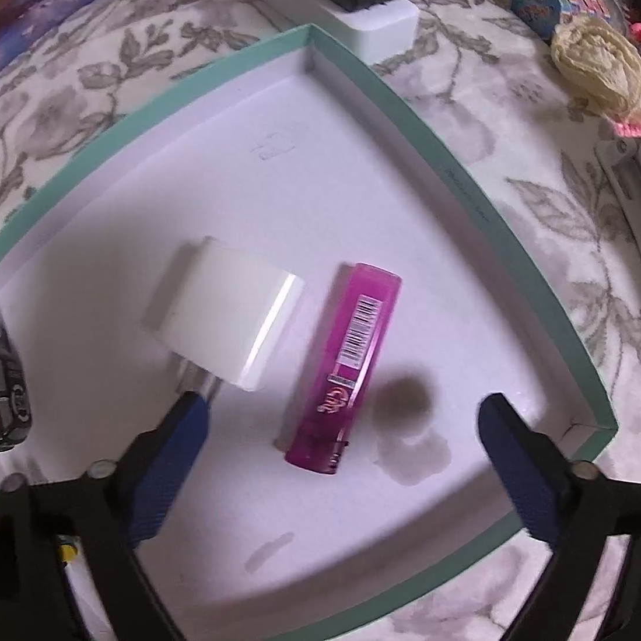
If the arm swaps the places of the pink lighter and the white charger block near (225, 315), which way does the white charger block near (225, 315) travel in the image, left or right?
(a) left
(b) right
(b) right
If this photo were flipped left-to-right, would the white charger block near (225, 315) appear to the left or right of the pink lighter?
(a) right
(b) left
(a) right
